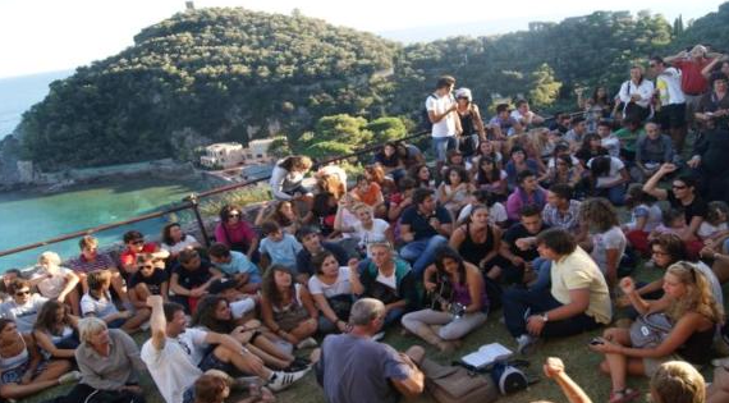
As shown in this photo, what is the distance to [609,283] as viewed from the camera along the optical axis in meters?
5.14

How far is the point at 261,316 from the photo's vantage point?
5433 millimetres

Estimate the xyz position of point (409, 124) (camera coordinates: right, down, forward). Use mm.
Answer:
(5199, -8779, 64387)

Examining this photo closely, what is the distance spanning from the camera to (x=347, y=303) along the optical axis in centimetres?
546

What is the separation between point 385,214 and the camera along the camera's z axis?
7309mm

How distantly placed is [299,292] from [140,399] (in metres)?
1.66

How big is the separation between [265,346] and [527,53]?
7319 cm

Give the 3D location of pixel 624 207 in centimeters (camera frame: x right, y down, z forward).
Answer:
(332, 8, 715)

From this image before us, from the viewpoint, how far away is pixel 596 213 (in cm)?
506

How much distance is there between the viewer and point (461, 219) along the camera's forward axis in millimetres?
6148

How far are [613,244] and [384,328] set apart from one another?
2.23 m

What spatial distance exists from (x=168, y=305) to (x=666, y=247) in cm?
408

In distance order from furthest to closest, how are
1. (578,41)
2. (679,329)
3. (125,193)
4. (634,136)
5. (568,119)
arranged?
(125,193), (578,41), (568,119), (634,136), (679,329)

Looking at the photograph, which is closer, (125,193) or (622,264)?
(622,264)

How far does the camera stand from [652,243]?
4.66 m

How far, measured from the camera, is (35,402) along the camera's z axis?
532cm

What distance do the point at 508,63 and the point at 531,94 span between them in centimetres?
2134

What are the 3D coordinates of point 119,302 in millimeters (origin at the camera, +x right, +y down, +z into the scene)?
(-2822, 1165, 6502)

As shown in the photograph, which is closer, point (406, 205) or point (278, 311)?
point (278, 311)

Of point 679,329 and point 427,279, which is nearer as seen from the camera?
point 679,329

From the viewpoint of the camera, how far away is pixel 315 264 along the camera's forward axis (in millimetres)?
5450

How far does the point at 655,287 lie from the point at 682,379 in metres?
2.15

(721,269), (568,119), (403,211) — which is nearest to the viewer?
(721,269)
